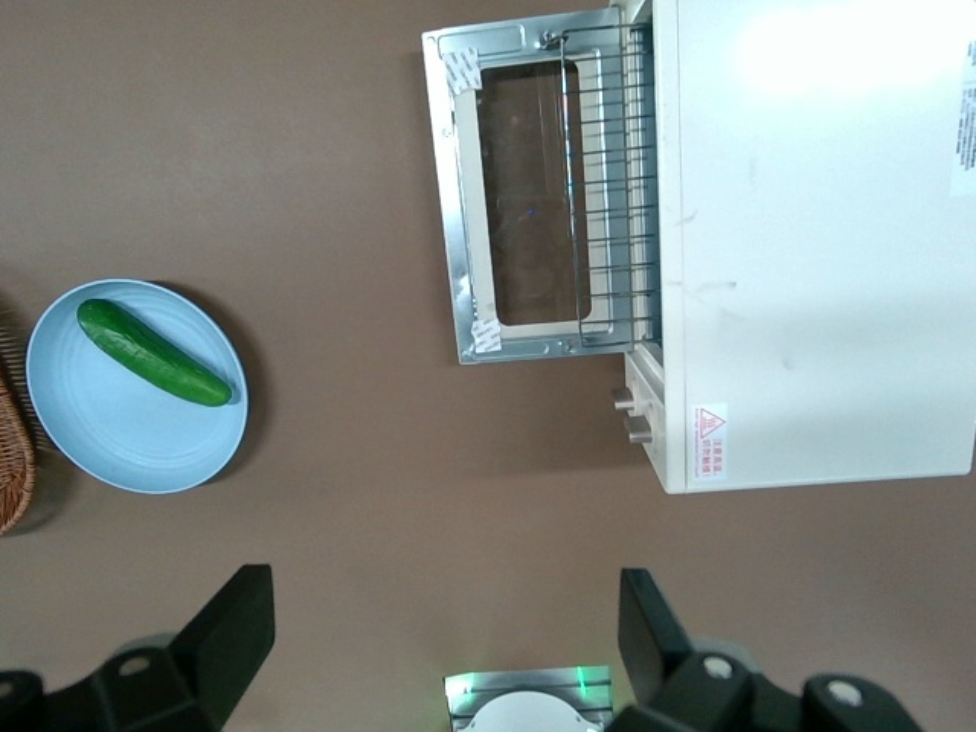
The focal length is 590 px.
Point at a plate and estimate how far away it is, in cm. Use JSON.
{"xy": [141, 438], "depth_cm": 62.0}
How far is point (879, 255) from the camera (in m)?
0.35
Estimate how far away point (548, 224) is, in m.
0.56
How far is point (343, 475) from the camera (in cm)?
63.1
